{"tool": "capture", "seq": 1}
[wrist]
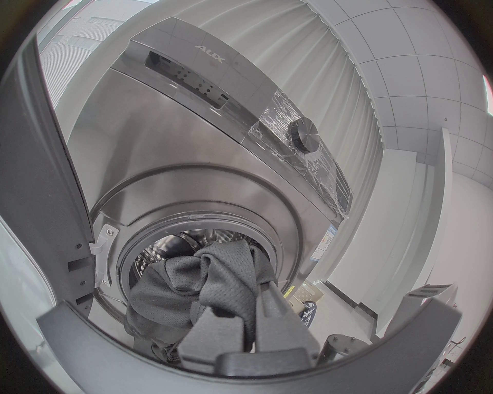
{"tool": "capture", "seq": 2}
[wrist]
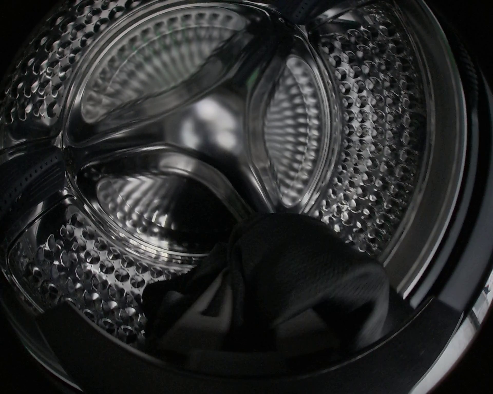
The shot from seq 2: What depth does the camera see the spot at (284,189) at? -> The camera is 24.4 centimetres from the spot at (284,189).
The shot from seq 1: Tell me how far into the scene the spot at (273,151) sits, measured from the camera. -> Approximately 18.3 centimetres.
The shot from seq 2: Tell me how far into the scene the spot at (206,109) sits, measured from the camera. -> Maybe 14.1 centimetres.
